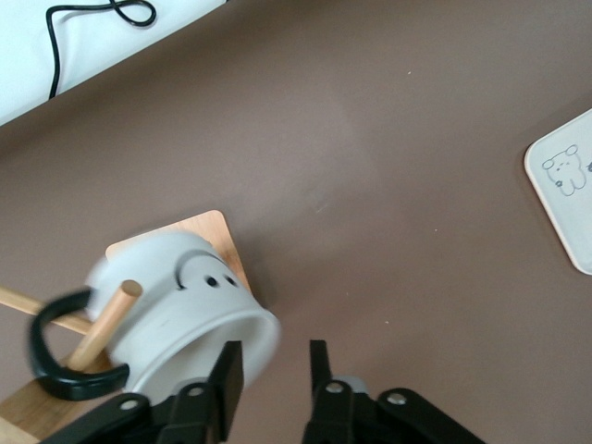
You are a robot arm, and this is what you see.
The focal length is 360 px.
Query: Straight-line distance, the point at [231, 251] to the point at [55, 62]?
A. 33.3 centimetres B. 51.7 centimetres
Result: A.
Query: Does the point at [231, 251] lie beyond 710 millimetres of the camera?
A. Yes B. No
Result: B.
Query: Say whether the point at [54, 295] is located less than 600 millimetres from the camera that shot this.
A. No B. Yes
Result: B.
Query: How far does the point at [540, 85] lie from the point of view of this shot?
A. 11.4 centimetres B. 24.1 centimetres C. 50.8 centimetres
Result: C.
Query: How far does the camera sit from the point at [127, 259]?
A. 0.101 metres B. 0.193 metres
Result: B.
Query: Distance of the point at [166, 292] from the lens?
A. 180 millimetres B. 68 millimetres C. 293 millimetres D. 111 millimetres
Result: A.
